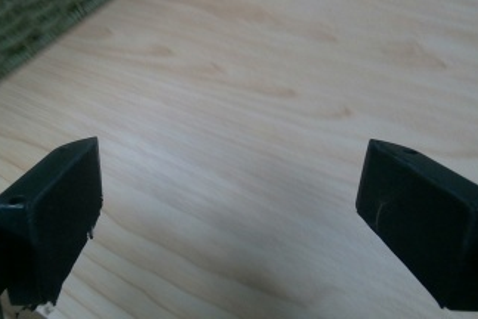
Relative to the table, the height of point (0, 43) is 0.020 meters.
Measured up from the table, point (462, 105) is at 0.000 meters.
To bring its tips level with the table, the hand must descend 0.048 meters.
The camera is 0.147 meters above the table.
